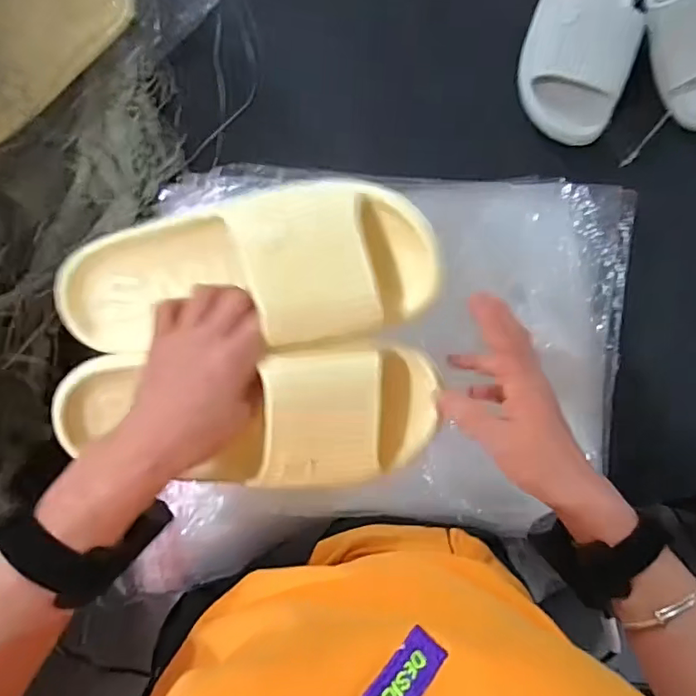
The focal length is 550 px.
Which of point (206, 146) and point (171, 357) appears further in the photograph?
point (206, 146)

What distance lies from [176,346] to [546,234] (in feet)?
1.077

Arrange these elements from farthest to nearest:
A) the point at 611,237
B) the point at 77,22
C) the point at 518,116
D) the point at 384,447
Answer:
the point at 518,116
the point at 77,22
the point at 611,237
the point at 384,447

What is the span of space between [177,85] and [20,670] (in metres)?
0.501

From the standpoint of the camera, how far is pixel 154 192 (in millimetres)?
553

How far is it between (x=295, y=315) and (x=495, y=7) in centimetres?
44.9

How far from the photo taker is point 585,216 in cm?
46.9

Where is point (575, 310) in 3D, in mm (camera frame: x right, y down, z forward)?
(209, -34, 487)

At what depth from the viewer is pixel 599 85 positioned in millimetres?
547

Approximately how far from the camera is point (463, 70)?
1.905 ft

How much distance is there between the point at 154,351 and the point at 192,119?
12.20 inches

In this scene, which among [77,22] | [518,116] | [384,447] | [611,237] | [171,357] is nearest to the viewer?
[171,357]

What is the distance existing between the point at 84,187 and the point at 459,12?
1.335 ft

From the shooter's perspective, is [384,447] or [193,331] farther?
[384,447]

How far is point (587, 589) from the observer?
36.8 centimetres

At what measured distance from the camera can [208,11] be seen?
559 millimetres

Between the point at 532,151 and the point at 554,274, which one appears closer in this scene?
the point at 554,274

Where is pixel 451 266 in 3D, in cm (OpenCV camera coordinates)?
(10.0, -7.6, 51.6)

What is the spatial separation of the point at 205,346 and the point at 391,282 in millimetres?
130

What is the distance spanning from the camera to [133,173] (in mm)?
561

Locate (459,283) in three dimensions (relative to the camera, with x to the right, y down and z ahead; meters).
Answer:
(0.107, -0.060, 0.516)

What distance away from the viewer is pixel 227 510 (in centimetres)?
47.7

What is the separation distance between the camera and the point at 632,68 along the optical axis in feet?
1.796
